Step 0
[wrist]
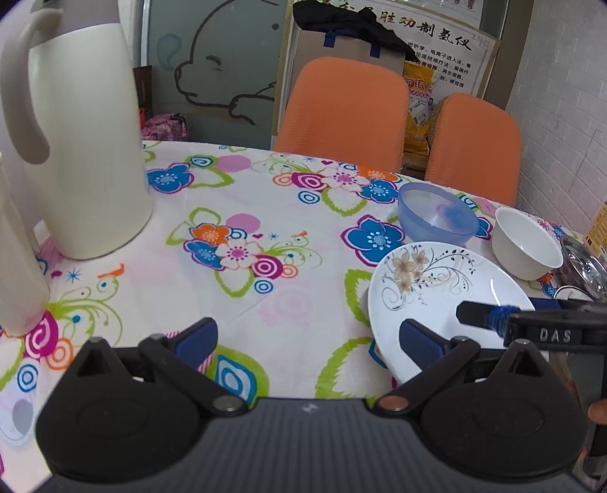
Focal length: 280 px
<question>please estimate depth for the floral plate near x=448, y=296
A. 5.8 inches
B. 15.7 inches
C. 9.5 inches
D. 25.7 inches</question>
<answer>C. 9.5 inches</answer>
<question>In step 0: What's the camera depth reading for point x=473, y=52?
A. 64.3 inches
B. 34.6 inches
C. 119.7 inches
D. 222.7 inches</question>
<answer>B. 34.6 inches</answer>
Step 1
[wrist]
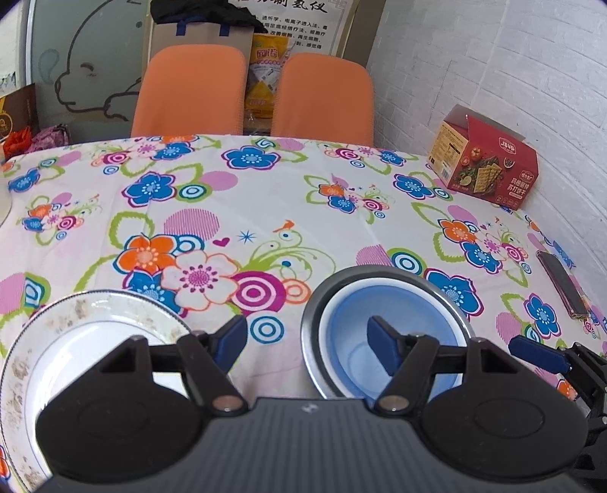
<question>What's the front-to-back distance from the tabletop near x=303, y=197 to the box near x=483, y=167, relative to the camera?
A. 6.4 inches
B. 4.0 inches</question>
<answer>B. 4.0 inches</answer>
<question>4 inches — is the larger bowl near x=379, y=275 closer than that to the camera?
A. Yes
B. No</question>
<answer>B. No</answer>
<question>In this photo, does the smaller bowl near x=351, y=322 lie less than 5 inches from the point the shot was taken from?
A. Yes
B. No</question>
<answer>B. No</answer>
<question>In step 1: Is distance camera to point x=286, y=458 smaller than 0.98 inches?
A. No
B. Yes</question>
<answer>A. No</answer>
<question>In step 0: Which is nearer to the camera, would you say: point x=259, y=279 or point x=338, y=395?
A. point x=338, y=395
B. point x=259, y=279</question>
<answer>A. point x=338, y=395</answer>
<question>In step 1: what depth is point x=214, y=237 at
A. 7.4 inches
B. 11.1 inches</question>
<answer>B. 11.1 inches</answer>
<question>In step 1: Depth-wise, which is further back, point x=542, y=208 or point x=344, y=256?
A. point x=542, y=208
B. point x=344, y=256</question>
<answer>A. point x=542, y=208</answer>
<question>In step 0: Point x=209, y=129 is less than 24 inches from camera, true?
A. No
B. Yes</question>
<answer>A. No</answer>
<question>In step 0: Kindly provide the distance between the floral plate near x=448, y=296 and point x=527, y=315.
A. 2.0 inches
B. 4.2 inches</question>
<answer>B. 4.2 inches</answer>
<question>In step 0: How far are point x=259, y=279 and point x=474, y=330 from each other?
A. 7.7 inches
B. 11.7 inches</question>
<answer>A. 7.7 inches</answer>
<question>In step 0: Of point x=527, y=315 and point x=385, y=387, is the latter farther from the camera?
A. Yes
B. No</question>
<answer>A. Yes</answer>
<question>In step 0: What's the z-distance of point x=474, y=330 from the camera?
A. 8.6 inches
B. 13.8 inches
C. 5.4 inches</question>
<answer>A. 8.6 inches</answer>
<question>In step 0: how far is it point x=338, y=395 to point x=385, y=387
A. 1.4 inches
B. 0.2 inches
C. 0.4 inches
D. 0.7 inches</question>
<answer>A. 1.4 inches</answer>
